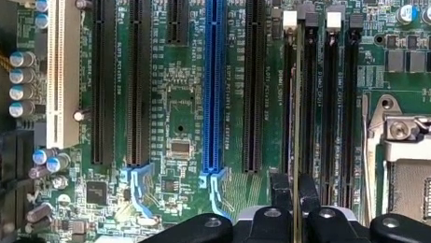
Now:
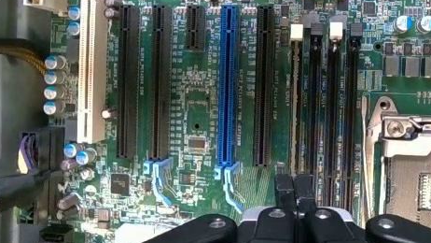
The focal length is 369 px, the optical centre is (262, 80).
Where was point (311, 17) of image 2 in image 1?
[305, 7]
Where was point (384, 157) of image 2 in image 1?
[387, 161]
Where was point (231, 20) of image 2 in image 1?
[217, 11]
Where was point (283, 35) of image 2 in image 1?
[274, 27]
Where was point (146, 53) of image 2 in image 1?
[124, 48]
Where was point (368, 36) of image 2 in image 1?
[368, 28]
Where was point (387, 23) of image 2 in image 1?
[389, 14]
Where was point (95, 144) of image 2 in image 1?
[68, 149]
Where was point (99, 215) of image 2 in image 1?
[74, 227]
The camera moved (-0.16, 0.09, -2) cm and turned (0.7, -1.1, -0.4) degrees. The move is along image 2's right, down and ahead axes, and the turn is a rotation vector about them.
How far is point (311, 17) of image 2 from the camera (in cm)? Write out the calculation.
In image 1: (305, 7)
Lens distortion: small
Without the rotation = (305, 7) rotated by (-0.7, 1.1, 0.4) degrees = (313, 12)
Disparity in y = 12 − 17 = -5 px, too small to triangulate
Depth by eye ≈ 20.5 cm
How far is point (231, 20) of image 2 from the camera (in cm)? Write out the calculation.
In image 1: (217, 11)
Lens distortion: small
Without the rotation = (217, 11) rotated by (-0.7, 1.1, 0.4) degrees = (225, 16)
Disparity in x = 225 − 231 = -6 px, too small to triangulate
Depth by eye ≈ 20.5 cm
